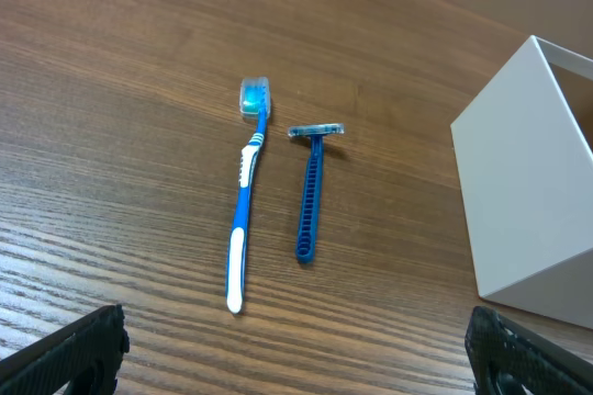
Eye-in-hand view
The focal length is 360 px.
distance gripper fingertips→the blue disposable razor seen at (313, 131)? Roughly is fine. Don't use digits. Twenty centimetres
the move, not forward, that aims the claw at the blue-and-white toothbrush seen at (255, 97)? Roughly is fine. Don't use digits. Left by three centimetres; up by two centimetres
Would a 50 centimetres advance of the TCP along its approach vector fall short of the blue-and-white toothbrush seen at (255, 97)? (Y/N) N
